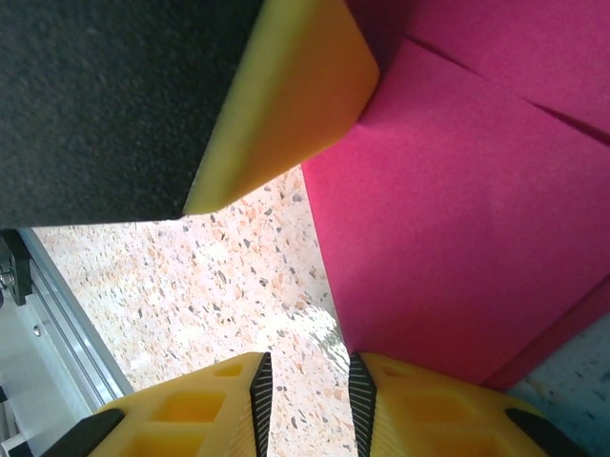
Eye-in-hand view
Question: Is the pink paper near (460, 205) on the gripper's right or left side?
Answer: right

